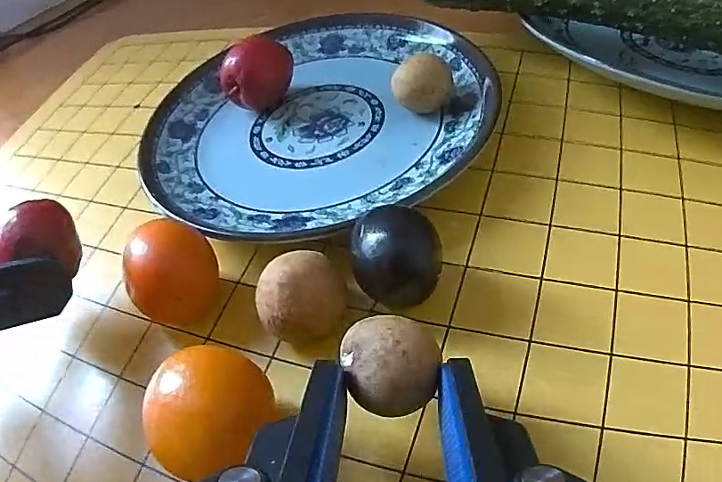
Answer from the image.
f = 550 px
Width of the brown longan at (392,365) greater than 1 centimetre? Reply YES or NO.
YES
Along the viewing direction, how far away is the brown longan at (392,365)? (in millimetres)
approx. 116 millimetres
